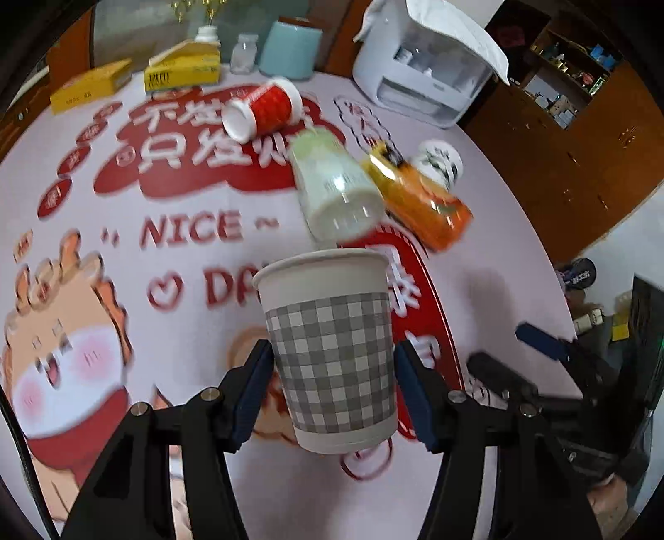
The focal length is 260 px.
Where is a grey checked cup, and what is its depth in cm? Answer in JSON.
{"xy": [333, 345], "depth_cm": 9.4}
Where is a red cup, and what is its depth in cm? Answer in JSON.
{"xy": [273, 106], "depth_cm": 23.1}
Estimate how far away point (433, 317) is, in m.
0.233
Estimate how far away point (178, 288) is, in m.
0.167
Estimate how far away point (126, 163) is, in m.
0.194
